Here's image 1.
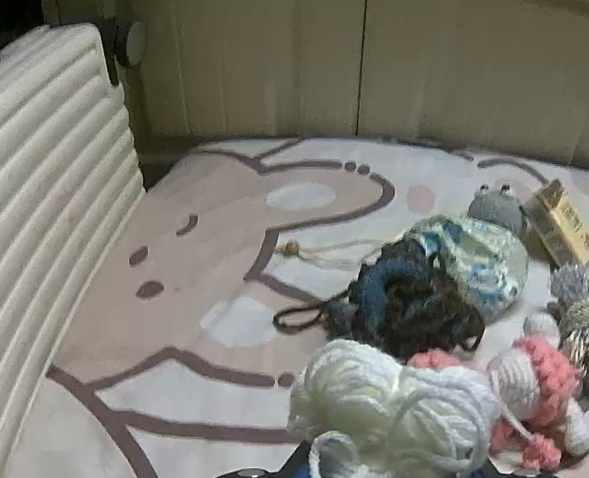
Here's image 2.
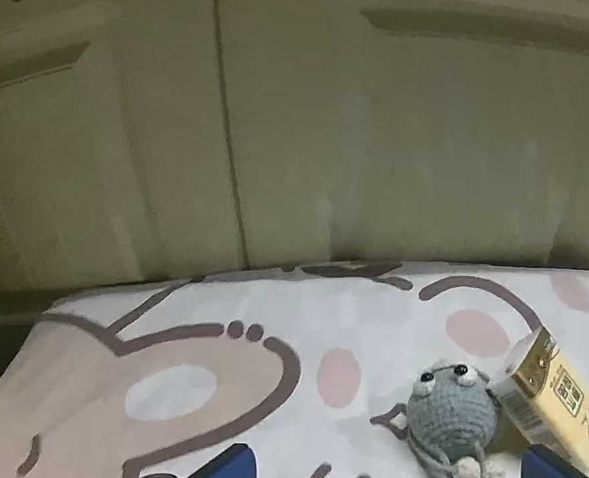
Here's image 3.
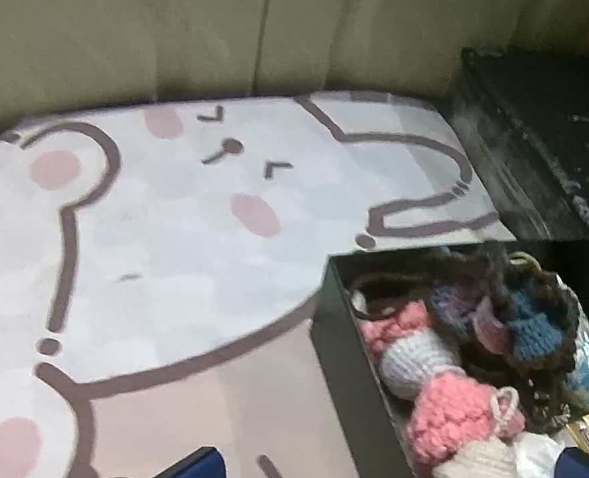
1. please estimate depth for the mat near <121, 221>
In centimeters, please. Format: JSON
{"result_cm": 34.9}
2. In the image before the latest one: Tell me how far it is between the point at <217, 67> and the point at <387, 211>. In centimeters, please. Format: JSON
{"result_cm": 16.5}
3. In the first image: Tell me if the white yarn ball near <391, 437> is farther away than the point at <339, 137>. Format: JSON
{"result": false}
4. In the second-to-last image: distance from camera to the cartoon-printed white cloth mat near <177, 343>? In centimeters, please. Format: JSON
{"result_cm": 35.0}
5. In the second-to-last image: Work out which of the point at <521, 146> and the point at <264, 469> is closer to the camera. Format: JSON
{"result": "point at <264, 469>"}
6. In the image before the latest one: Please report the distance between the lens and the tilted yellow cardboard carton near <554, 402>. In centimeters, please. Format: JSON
{"result_cm": 22.8}
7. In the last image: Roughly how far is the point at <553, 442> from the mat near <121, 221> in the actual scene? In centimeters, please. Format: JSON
{"result_cm": 31.1}
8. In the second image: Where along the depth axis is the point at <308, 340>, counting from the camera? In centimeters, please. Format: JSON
{"result_cm": 34.0}
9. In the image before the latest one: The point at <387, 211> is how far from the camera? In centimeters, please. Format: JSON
{"result_cm": 37.6}
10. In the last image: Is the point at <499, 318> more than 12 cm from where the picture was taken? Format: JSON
{"result": true}
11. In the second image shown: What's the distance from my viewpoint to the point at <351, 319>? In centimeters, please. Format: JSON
{"result_cm": 35.0}
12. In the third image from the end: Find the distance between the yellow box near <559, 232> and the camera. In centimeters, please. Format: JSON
{"result_cm": 37.4}
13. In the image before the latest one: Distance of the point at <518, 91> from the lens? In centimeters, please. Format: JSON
{"result_cm": 31.0}
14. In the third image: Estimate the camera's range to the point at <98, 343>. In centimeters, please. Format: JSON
{"result_cm": 28.2}
